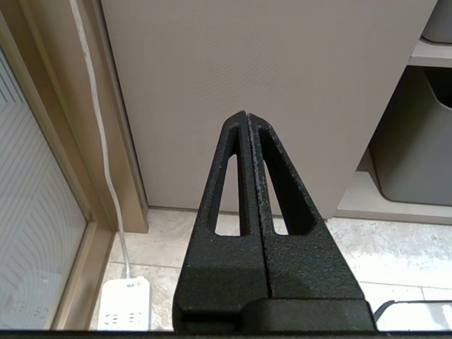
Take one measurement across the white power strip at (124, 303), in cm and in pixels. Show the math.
Actual size ≈ 9.6 cm
Edges: (99, 303), (149, 303)
Size in the image = 149 − 99 = 50 px
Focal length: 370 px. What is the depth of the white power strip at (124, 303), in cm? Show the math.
Distance = focal length × actual size ÷ size in the image = 370 × 9.6 ÷ 50 = 71.0 cm
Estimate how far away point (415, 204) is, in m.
0.832
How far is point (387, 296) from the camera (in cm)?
73.7
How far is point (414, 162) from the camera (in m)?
0.719
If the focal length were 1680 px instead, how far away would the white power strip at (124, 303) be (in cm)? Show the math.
Distance = focal length × actual size ÷ size in the image = 1680 × 9.6 ÷ 50 = 322.6 cm
